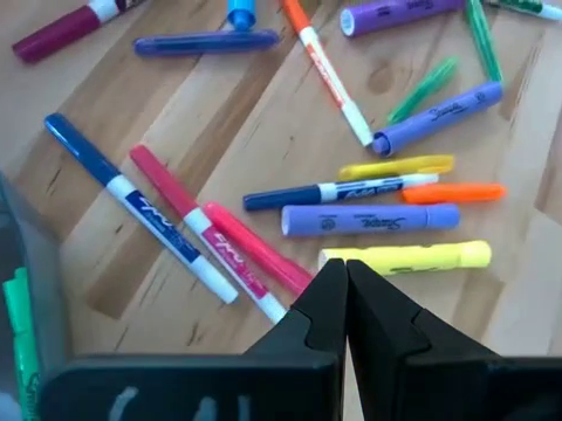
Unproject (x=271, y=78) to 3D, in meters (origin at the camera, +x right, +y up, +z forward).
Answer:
(-0.006, 0.086, 0.251)

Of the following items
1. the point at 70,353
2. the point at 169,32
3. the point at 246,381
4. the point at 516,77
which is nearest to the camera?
the point at 246,381

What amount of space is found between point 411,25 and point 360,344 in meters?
0.28

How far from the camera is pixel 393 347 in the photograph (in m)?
0.06

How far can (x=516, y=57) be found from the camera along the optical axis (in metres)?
0.31

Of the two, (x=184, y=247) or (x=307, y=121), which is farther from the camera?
(x=307, y=121)

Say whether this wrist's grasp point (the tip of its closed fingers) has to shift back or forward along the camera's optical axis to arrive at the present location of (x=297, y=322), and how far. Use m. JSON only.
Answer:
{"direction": "back", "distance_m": 0.041}

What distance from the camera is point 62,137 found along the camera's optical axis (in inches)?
8.16

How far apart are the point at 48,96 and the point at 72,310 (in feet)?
0.38

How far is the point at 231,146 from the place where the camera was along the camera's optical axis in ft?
0.77

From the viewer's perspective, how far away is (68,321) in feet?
0.64

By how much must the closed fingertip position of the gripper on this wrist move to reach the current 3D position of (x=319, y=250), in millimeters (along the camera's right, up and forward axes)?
(4, -5, 124)

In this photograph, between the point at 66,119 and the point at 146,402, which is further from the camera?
the point at 66,119

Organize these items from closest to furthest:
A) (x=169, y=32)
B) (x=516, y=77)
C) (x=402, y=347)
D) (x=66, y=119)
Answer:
(x=402, y=347) < (x=66, y=119) < (x=169, y=32) < (x=516, y=77)

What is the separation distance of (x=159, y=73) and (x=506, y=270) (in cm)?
26.8

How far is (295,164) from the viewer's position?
0.792ft

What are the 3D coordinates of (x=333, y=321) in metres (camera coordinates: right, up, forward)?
(0.010, -0.020, 0.068)

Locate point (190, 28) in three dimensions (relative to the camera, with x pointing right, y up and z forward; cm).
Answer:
(-5.7, 11.5, 24.6)

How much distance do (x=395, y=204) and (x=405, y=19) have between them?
14.3 cm

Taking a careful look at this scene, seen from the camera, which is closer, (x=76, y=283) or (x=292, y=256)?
(x=76, y=283)

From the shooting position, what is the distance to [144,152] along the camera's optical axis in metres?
0.22

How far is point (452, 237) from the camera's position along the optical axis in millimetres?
255

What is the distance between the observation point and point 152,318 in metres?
0.20

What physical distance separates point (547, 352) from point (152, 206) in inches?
11.12

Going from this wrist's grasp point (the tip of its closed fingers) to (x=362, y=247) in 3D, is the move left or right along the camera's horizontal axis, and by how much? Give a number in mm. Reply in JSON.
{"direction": "right", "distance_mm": 32}

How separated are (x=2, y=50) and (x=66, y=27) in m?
0.04

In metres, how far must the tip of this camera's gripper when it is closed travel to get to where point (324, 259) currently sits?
0.12
